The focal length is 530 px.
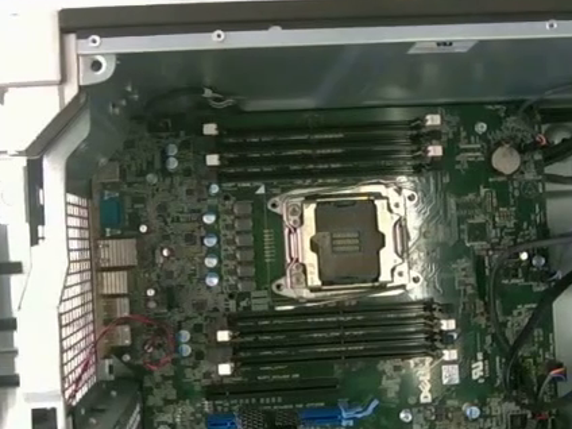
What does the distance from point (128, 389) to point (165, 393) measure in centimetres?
2.9

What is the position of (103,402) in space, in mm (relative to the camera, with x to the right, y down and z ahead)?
(-108, 112, 303)

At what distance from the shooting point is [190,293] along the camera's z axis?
0.356m

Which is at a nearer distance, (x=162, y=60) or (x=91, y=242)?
(x=162, y=60)

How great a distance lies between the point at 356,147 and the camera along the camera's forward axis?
14.61 inches

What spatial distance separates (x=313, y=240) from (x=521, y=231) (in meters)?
0.146

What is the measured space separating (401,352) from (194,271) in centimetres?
15.1

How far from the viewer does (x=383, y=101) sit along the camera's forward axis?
368 millimetres

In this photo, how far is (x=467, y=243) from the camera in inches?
14.88

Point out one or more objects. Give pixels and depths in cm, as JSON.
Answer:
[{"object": "ram", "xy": [331, 337], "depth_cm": 36.2}]

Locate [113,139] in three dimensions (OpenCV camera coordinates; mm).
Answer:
(-96, -42, 289)

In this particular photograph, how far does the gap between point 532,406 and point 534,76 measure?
218mm

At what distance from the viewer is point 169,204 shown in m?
0.357

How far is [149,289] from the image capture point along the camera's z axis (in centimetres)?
35.2

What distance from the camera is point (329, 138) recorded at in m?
0.370

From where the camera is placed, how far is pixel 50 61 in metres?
0.206

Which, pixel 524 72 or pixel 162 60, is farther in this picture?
pixel 524 72

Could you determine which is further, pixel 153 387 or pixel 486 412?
pixel 486 412
